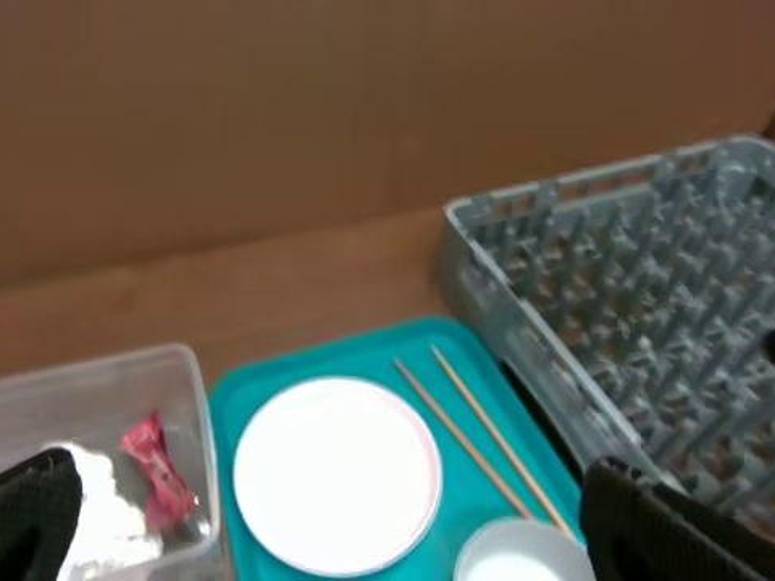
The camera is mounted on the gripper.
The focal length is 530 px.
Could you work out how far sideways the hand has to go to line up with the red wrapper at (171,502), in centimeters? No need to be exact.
13 cm left
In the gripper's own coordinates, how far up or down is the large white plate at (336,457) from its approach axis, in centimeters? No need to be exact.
28 cm down
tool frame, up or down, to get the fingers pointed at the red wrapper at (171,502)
down
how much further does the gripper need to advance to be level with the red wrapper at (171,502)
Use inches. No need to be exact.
9 in
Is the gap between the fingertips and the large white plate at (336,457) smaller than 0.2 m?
no
